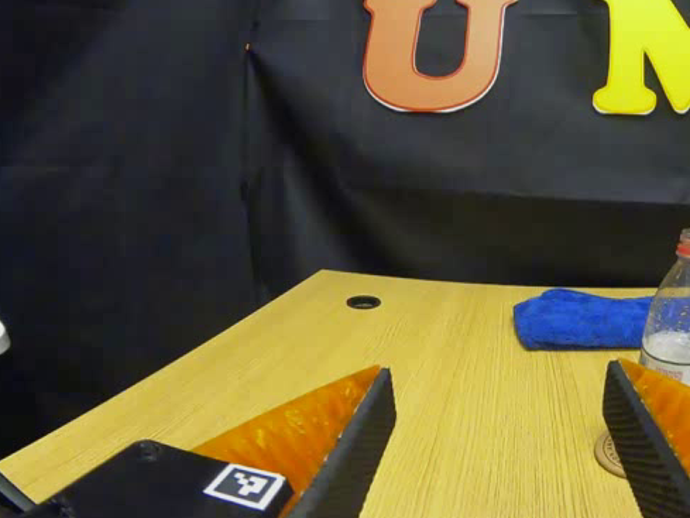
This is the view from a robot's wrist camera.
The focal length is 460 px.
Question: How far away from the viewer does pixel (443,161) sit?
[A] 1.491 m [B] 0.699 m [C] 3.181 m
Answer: B

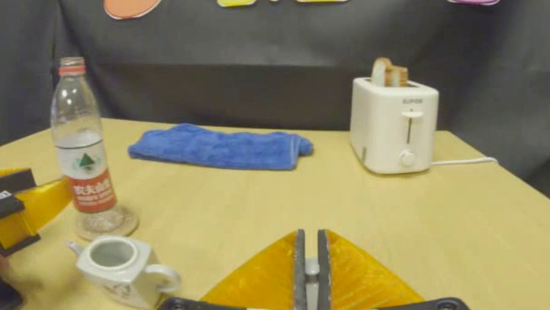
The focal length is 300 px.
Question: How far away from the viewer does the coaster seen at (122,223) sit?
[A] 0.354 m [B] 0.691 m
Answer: A

